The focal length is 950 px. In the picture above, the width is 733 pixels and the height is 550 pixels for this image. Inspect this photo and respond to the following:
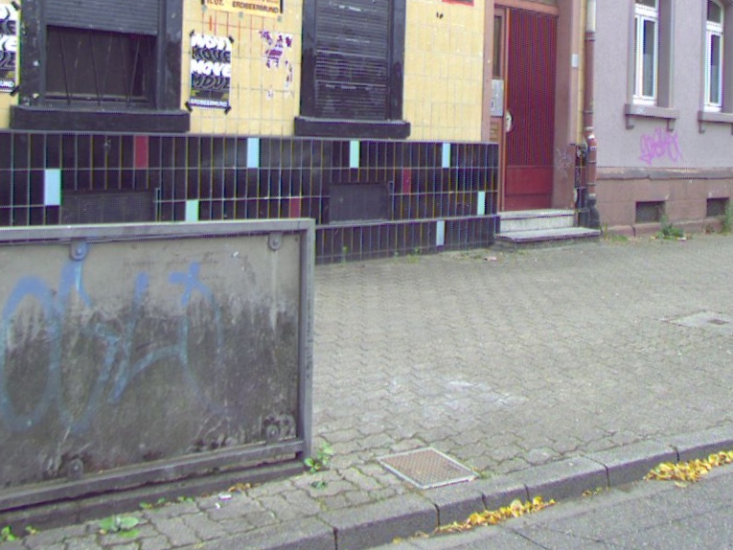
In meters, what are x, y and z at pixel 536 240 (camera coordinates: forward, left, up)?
(10.63, -1.86, 0.39)

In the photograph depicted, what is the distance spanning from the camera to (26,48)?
6527 mm

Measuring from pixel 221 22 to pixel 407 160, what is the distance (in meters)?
2.53

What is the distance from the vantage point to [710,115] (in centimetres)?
1430

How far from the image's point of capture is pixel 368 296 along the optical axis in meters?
7.47

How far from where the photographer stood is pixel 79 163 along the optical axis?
6.85 m

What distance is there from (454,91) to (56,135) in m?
4.73

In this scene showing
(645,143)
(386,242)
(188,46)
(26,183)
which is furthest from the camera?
(645,143)

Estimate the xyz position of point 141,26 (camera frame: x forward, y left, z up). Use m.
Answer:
(7.14, 1.75, 1.85)

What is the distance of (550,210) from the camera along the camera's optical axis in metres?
11.3

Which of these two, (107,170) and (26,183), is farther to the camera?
(107,170)

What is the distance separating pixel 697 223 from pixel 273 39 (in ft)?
27.2

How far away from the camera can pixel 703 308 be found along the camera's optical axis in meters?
8.09

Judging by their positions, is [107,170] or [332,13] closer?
[107,170]

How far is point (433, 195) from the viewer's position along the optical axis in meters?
9.79

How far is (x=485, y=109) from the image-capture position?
10.5 metres

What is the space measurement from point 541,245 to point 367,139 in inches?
106

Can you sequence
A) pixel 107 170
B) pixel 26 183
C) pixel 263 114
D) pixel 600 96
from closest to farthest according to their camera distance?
pixel 26 183 < pixel 107 170 < pixel 263 114 < pixel 600 96

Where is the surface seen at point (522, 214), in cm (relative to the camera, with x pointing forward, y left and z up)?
(1097, -177, 68)

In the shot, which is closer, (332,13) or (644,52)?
(332,13)

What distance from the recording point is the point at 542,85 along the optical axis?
1157 cm

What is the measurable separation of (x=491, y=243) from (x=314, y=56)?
3.09 metres

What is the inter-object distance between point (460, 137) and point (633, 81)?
12.8ft
